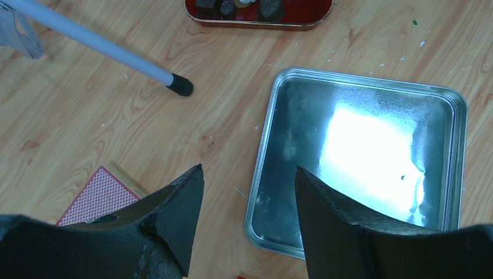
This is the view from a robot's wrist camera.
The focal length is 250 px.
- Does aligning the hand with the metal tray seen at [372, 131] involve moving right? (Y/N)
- Y.
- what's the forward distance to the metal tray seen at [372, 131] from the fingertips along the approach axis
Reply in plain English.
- Looking down the gripper's axis, the fingertips are behind the metal tray seen at [372, 131] by 86 mm.
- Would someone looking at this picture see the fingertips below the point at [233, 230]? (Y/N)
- N.
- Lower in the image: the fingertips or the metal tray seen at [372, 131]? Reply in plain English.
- In the image, the fingertips appear lower than the metal tray seen at [372, 131].
